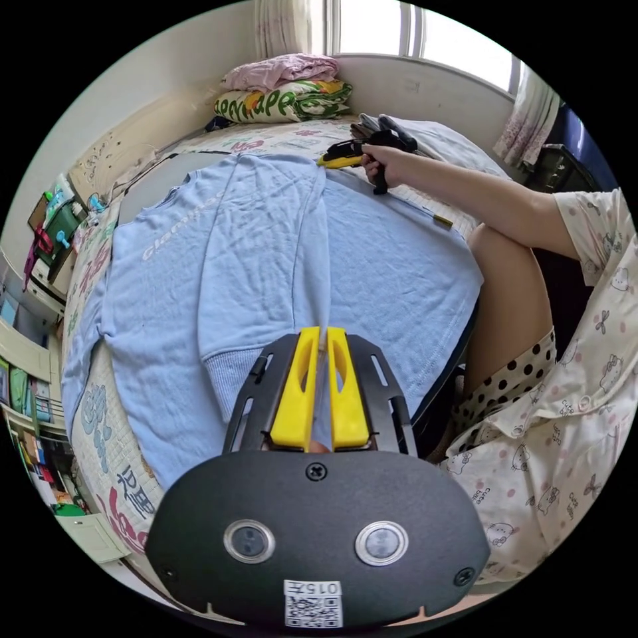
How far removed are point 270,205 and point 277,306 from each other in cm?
24.0

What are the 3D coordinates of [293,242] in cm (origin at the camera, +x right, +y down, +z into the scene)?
(-4.6, -13.9, 29.3)

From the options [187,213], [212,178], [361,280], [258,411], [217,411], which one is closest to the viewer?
[258,411]

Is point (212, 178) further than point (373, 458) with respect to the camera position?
Yes

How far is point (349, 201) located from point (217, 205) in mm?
314

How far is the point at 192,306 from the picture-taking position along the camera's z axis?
0.858ft

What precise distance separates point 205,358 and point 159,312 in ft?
0.554

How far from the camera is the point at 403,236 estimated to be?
12.15 inches

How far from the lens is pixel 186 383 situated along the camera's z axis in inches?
8.64

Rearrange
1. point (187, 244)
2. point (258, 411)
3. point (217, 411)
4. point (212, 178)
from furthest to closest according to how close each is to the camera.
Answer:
point (212, 178) → point (187, 244) → point (217, 411) → point (258, 411)

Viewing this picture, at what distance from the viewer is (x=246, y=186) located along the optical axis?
14.66 inches

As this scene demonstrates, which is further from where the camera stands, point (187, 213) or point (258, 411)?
point (187, 213)

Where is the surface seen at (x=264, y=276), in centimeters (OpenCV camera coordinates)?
(-8.5, -7.4, 27.0)

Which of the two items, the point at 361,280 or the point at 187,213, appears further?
the point at 187,213

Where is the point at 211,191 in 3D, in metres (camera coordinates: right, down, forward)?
(-0.309, -0.379, 0.392)

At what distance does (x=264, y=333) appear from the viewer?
234 mm

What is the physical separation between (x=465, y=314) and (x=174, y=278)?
0.520 metres

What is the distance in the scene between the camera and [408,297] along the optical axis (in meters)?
0.262

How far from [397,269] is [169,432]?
43.7 centimetres

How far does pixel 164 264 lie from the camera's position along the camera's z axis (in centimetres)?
30.0

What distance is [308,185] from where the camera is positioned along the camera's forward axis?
1.175ft

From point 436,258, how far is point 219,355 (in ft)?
1.247

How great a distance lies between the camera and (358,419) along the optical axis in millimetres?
68
